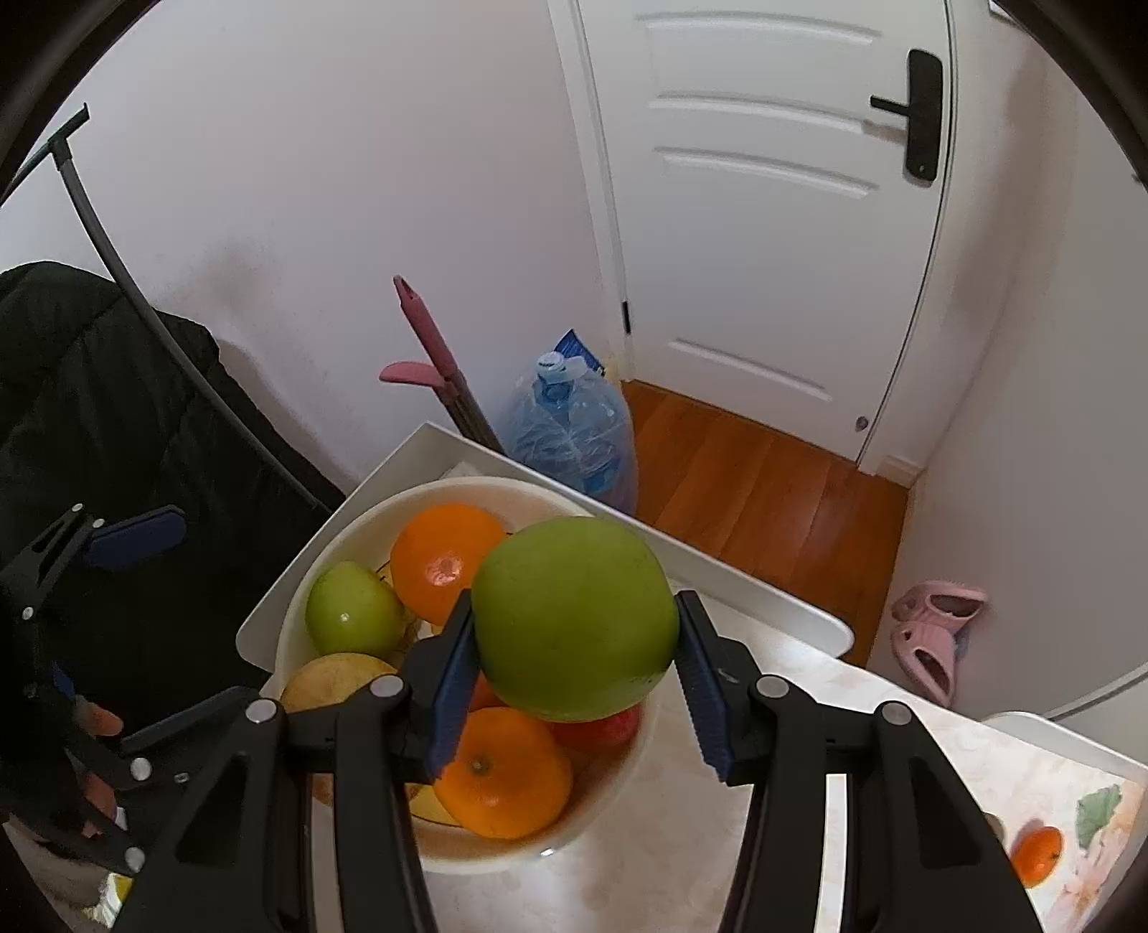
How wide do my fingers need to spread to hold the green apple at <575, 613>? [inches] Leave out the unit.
1.9
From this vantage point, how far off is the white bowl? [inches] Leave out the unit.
5.3
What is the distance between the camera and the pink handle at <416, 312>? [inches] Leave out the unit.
13.8
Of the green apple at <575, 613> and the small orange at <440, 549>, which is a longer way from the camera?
small orange
